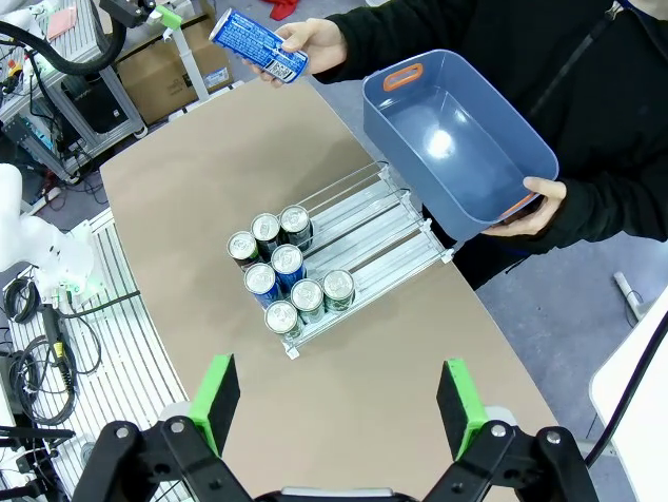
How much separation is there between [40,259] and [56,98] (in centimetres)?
113.6

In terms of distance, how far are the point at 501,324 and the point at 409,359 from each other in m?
1.122

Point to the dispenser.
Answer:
[370, 219]

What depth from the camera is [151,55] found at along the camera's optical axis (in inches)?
65.79

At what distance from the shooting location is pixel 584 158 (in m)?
0.522

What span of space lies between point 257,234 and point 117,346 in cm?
52.6

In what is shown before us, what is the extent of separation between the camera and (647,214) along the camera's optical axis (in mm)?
461

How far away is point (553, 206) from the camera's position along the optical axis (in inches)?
18.74

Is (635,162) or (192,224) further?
(192,224)

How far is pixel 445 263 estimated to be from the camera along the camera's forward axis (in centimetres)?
75.3

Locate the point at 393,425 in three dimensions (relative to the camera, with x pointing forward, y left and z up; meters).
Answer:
(0.645, -0.111, -0.322)

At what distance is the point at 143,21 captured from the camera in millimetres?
332

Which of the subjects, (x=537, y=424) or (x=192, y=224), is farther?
(x=192, y=224)

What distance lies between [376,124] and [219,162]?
44.0 centimetres

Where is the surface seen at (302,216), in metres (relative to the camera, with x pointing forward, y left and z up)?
(0.658, 0.054, 0.060)

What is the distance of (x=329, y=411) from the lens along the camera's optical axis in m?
0.656

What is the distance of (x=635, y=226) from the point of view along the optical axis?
1.596 feet

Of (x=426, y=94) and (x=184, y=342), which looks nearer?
(x=426, y=94)
